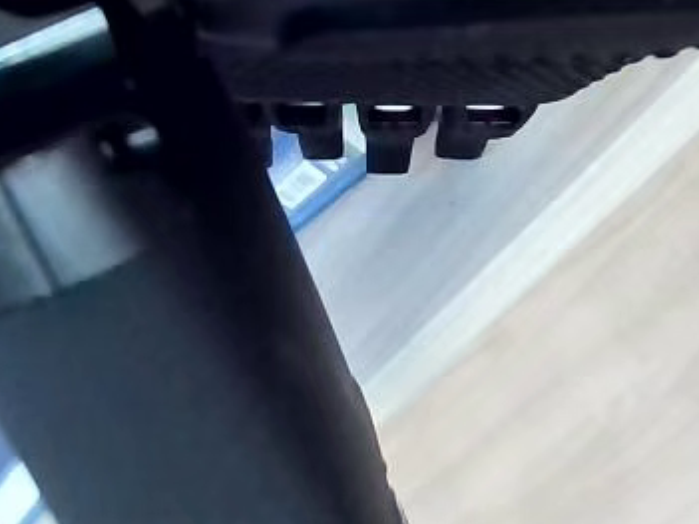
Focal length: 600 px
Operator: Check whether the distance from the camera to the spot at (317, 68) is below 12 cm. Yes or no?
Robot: Yes
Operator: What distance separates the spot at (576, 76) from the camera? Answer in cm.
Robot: 6.6 cm
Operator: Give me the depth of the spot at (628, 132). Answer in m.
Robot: 0.145 m
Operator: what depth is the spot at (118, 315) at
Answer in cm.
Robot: 4.9 cm
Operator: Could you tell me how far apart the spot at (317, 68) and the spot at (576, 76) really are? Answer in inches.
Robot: 1.2 in
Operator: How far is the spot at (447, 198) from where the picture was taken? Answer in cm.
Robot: 18.9 cm
